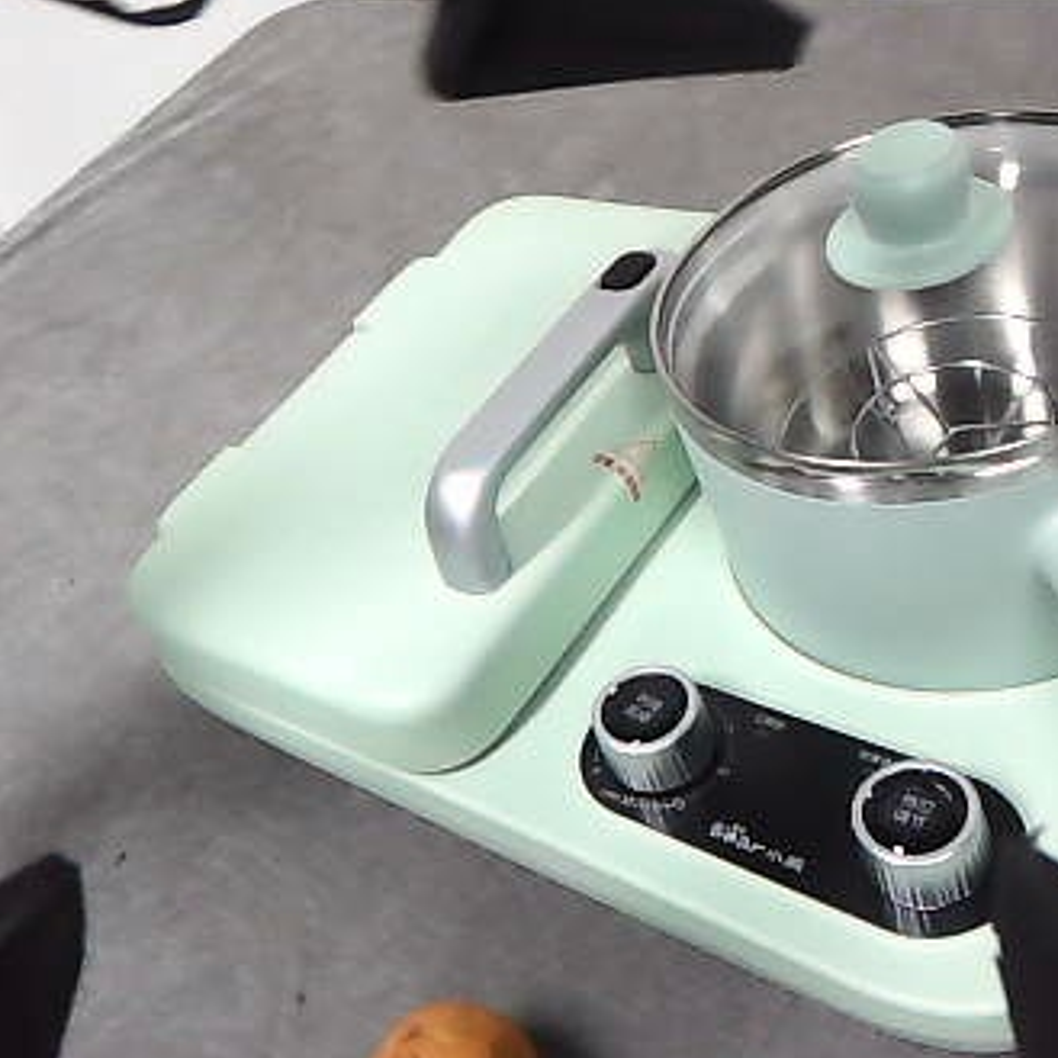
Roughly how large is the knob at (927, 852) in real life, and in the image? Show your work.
True size: about 3.6 cm
Endpoints: (902, 765), (942, 904)
Apparent size = sqrt((942 - 902)^2 + (904 - 765)^2) = 145 px
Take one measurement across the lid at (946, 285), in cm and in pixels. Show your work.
True size: about 9.5 cm
Endpoints: (903, 122), (998, 480)
Apparent size = sqrt((998 - 903)^2 + (480 - 122)^2) = 370 px
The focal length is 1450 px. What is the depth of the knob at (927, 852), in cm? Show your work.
Depth = focal length * true size / apparent size = 1450 * 3.6 / 145 = 36.0 cm
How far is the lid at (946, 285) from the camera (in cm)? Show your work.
Depth = focal length * true size / apparent size = 1450 * 9.5 / 370 = 37.2 cm
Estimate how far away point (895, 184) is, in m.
0.360
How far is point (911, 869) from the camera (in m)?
0.363
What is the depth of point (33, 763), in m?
0.598
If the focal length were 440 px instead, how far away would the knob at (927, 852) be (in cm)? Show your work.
Depth = focal length * true size / apparent size = 440 * 3.6 / 145 = 10.9 cm
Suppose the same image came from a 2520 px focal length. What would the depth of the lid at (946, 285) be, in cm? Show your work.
Depth = focal length * true size / apparent size = 2520 * 9.5 / 370 = 64.7 cm
